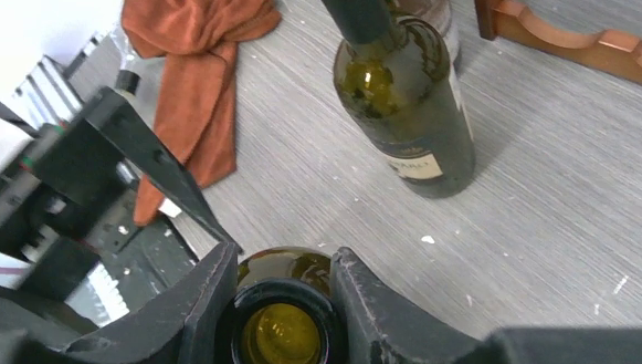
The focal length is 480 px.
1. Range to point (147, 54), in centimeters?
Approximately 61.6 cm.
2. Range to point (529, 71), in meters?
About 0.464 m from the camera.
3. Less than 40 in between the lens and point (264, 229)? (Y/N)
Y
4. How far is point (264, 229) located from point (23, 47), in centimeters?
Best guess: 55.4 cm.
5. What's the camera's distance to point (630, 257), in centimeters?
Roughly 38.9 cm.
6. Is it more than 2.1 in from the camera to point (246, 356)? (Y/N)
Y
